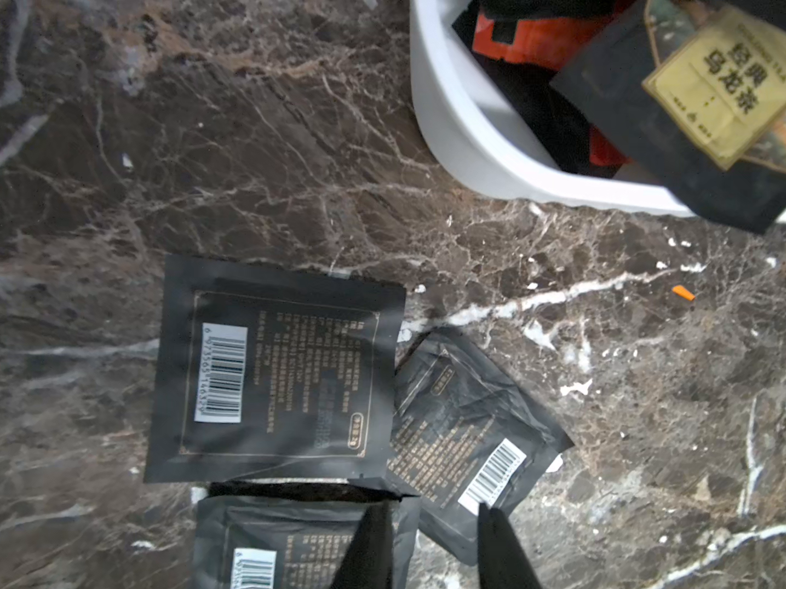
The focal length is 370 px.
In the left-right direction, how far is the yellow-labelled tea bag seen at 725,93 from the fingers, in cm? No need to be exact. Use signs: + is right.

9

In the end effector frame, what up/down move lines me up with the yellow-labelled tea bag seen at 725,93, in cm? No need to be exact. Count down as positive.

-9

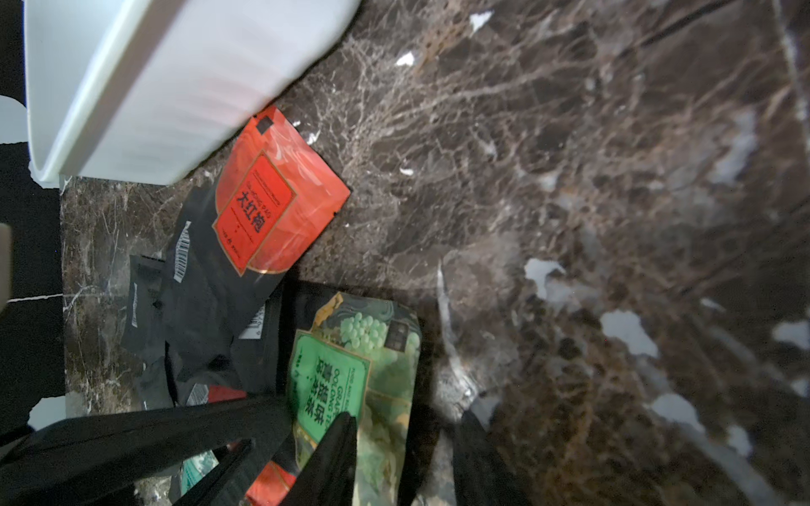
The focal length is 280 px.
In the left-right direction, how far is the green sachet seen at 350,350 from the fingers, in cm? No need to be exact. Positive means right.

-2

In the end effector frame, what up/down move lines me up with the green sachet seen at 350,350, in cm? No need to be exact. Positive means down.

-1

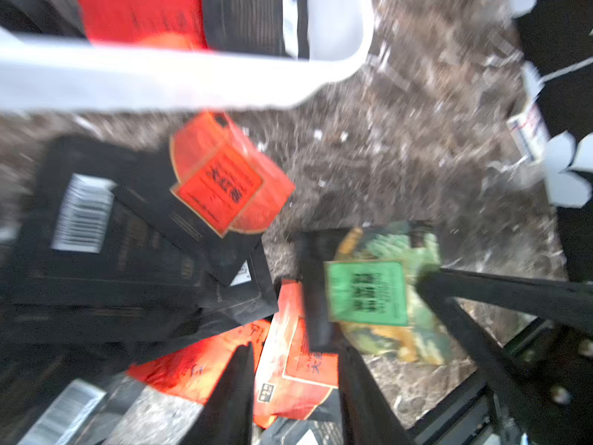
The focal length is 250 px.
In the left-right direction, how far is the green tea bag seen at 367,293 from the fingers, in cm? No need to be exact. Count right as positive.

4

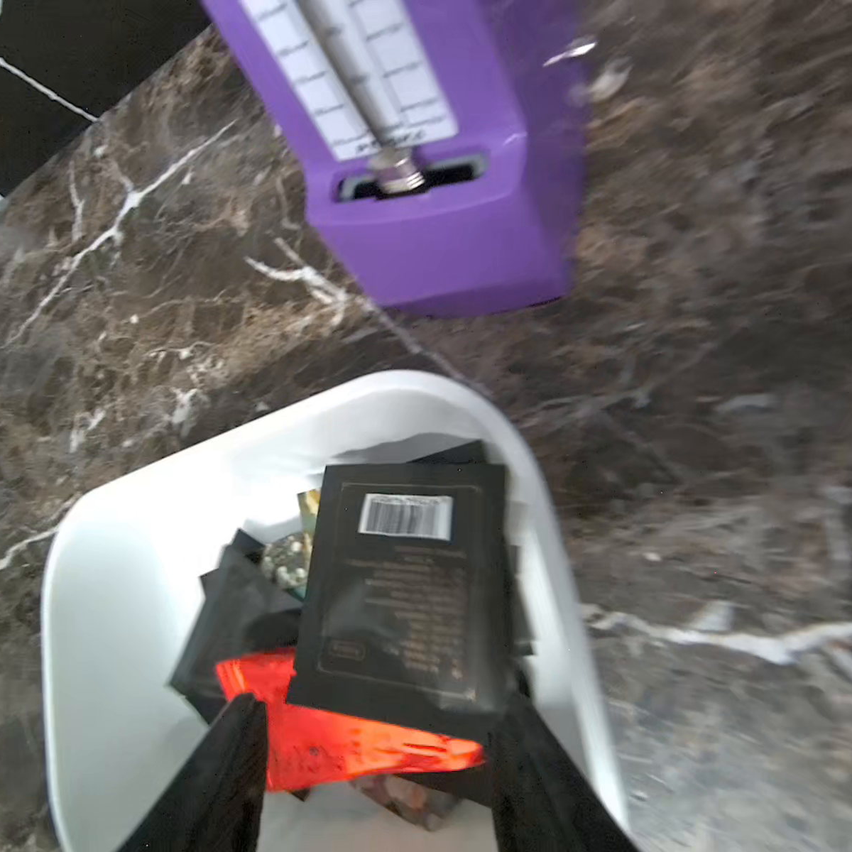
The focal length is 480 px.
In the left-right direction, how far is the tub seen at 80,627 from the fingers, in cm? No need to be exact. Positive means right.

-15

